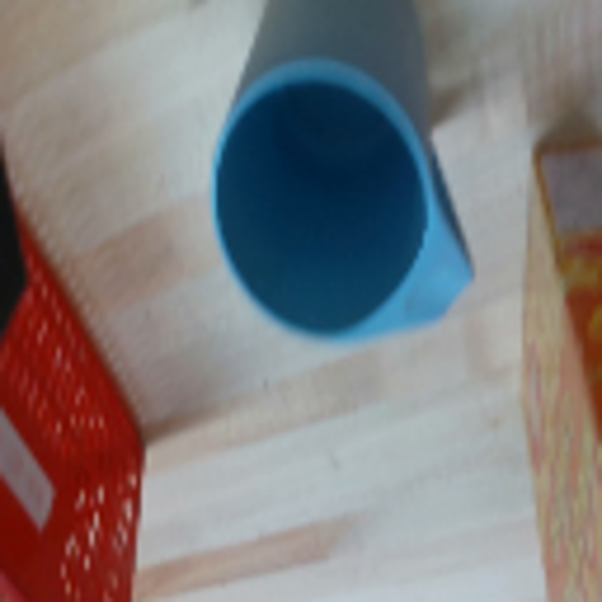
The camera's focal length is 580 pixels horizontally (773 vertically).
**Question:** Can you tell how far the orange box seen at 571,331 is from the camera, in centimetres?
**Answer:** around 21.6 centimetres

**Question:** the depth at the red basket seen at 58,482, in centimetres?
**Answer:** around 32.6 centimetres

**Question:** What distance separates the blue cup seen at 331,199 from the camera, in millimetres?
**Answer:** around 275 millimetres

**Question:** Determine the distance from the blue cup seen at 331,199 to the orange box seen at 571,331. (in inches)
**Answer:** around 4.4 inches

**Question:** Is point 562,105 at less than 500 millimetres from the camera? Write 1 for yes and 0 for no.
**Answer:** 1

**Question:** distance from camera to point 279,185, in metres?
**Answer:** around 0.263 metres

